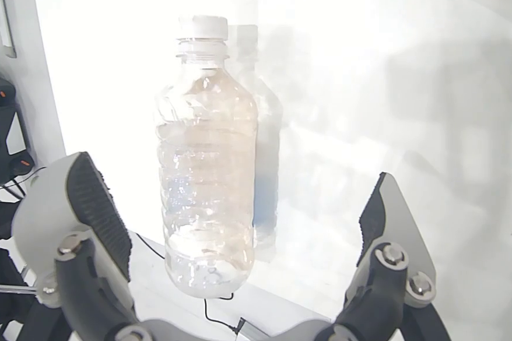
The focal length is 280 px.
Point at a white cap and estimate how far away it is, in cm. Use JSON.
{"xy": [208, 28], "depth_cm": 14.7}
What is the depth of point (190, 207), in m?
0.176
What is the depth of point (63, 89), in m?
0.296
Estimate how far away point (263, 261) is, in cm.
23.3
